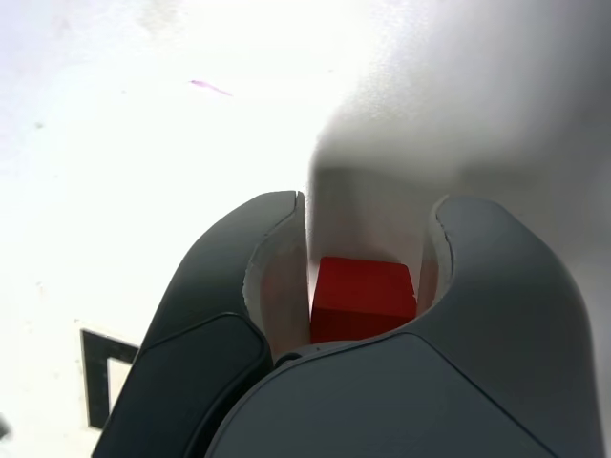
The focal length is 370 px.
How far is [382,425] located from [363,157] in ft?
0.41

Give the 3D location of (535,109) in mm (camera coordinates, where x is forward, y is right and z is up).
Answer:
(139, 88, 45)

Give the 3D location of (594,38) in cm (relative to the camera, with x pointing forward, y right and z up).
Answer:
(12.7, 10.0, 6.6)

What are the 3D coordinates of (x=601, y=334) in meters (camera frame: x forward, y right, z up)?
(0.170, 0.138, -0.048)

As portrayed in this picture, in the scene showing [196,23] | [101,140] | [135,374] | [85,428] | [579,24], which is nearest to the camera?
[135,374]

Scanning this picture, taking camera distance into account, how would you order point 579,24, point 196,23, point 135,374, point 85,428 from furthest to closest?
point 85,428 → point 196,23 → point 579,24 → point 135,374

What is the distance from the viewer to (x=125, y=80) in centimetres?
16.6

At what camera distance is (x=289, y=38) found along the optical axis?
0.479 feet

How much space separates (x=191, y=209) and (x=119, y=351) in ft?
0.40

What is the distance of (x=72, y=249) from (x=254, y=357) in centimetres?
19.2

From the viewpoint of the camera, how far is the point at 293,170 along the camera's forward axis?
0.17 meters

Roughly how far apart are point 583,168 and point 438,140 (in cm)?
5.6

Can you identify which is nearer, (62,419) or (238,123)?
(238,123)

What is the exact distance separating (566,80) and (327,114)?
0.288 feet

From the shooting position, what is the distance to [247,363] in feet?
0.21

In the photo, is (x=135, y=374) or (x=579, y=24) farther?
(x=579, y=24)

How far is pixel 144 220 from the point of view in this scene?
194mm

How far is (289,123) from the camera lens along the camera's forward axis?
0.16m

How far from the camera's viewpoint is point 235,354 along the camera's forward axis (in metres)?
0.07

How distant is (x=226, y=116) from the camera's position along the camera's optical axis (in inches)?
6.43

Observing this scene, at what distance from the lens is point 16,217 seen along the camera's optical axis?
0.21 m

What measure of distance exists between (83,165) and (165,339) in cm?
15.4

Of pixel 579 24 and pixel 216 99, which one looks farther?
pixel 216 99
